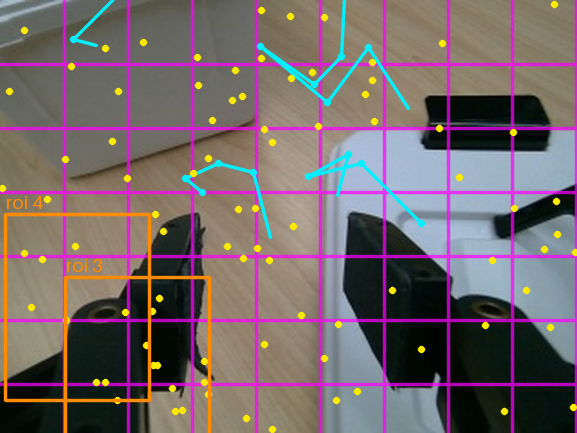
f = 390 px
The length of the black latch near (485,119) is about 66 millimetres.
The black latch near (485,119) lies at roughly 228 millimetres from the camera.
